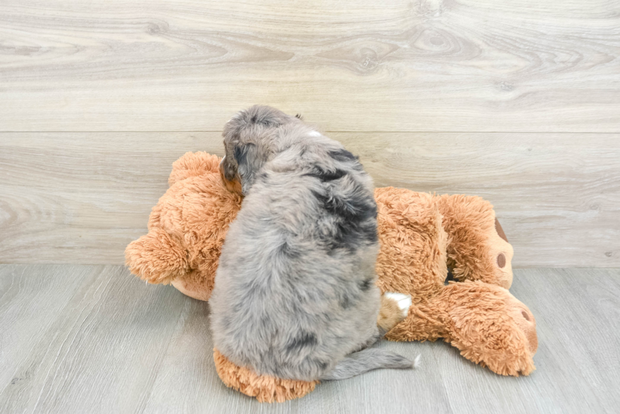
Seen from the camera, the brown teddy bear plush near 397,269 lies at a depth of 59 centimeters.
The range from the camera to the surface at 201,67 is 62 centimeters.
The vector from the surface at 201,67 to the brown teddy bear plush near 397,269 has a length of 33 centimeters.
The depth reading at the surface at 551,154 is 65 centimeters.
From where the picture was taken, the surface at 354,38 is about 60 centimeters away.
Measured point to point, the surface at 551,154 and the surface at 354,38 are 29 centimeters apart.
